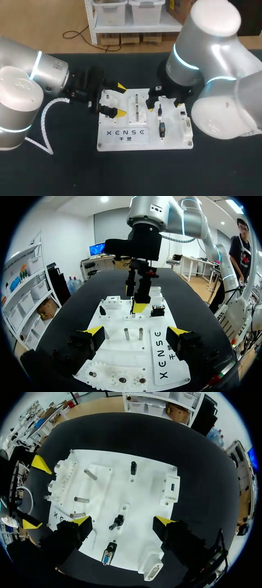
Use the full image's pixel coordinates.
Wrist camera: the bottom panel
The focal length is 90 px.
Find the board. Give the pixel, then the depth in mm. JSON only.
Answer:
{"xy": [123, 486], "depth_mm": 166}

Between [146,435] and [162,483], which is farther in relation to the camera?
[146,435]

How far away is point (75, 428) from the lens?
25.2 cm

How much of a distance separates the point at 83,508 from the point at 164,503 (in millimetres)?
158

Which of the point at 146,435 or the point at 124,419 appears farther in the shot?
the point at 124,419

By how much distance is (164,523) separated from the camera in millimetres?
78

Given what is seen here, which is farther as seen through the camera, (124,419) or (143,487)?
(124,419)

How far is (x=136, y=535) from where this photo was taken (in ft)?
0.459

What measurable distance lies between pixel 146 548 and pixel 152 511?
7.5 cm

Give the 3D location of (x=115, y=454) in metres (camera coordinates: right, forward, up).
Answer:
(-0.023, 0.184, 0.074)

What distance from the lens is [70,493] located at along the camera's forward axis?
176mm

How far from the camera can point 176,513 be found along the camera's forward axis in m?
0.148

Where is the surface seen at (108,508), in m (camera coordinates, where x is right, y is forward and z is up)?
(-0.033, 0.159, -0.040)

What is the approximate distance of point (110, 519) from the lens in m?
0.153

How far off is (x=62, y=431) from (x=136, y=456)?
0.401 meters

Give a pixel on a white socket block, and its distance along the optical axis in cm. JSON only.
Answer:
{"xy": [170, 489], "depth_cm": 13.3}

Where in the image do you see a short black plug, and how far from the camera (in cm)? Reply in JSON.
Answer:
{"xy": [117, 522], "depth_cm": 13.3}

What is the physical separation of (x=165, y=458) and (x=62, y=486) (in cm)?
25.2

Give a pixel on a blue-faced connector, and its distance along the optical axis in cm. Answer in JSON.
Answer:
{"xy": [107, 553], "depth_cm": 10.3}

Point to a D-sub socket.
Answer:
[153,572]

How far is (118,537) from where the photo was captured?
0.143 meters

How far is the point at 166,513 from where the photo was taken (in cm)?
14.3
